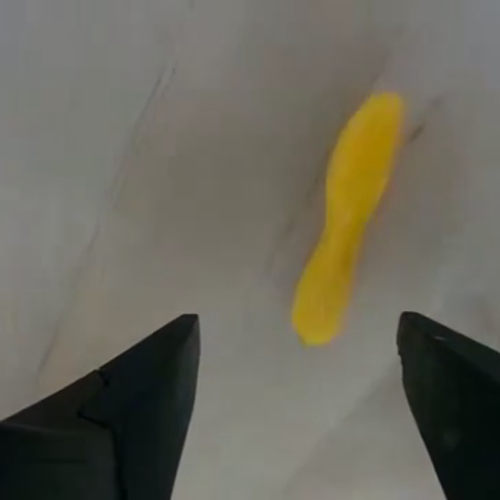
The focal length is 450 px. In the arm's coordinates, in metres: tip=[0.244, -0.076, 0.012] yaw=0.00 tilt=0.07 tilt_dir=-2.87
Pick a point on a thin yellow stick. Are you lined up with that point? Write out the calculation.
Thin yellow stick: at (349, 214)
Going straight down, the gripper lands at: (285, 278)
Offset right in the image ≈ 0.017 m
Offset up in the image ≈ 0.022 m
Image right, in the arm's axes = (cos(yaw), sin(yaw)) = (cos(0.00), sin(0.00)) = (1.000, 0.000)
Image up, in the arm's axes = (-sin(yaw), cos(yaw)) = (0.000, 1.000)
Move = offset right * image right + offset up * image up = 0.017 * (1.000, 0.000) + 0.022 * (0.000, 1.000) = (0.017, 0.022) m
Goal = tip + move = (0.244, -0.076) + (0.017, 0.022) = (0.261, -0.054) m
Length of the move = sqrt(0.017^2 + 0.022^2) = 0.028 m
Lined up (within 0.02 m)? 0.028 >= 0.02, so no
